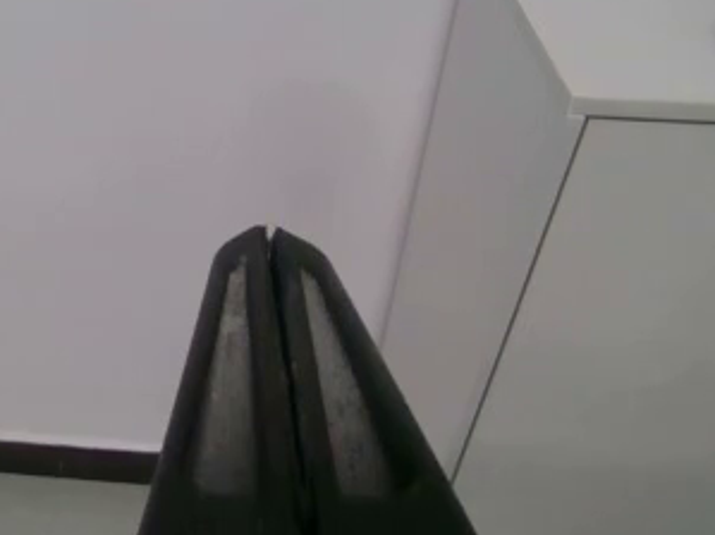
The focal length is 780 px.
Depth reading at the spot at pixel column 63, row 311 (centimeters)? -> 73.2 cm
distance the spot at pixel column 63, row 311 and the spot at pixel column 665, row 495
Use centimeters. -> 53.2 cm
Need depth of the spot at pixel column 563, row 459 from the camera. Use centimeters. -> 51.0 cm
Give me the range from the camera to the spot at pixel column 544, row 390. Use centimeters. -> 46.2 cm
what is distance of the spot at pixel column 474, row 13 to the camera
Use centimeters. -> 51.3 cm
